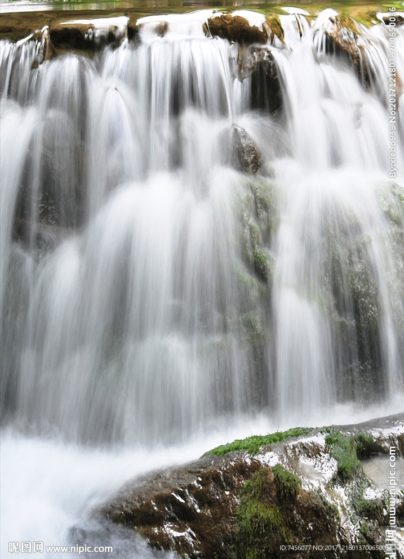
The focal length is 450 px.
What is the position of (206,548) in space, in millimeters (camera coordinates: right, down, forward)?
(29, 1754, 2924)

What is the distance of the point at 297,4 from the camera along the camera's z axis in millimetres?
7305

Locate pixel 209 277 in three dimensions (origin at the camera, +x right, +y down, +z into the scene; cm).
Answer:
(8, -2, 449)

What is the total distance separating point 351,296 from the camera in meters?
4.46

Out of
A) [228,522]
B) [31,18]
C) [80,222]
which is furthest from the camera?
[31,18]

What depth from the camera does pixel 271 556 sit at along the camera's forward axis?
2.85 metres

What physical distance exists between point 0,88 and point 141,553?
5179mm

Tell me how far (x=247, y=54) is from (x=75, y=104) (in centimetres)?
225

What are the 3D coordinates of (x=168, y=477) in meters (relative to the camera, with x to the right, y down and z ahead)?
(-0.25, 1.47, 3.31)

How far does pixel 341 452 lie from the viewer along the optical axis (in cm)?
324

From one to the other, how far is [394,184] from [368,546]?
3.80 m

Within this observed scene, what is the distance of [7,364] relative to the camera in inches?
181

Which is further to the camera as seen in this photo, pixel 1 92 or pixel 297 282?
pixel 1 92

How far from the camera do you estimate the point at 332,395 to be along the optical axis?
167 inches

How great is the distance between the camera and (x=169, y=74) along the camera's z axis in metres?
5.52

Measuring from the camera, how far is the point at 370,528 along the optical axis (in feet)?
9.43

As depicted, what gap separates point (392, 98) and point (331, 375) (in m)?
4.07

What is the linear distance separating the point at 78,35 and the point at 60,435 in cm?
470

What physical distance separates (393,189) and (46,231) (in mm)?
3901

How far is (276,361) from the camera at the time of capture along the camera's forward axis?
4309 millimetres

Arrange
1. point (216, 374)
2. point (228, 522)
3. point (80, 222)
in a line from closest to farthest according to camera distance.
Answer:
1. point (228, 522)
2. point (216, 374)
3. point (80, 222)

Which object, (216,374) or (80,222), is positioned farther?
(80,222)

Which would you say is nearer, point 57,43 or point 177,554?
point 177,554
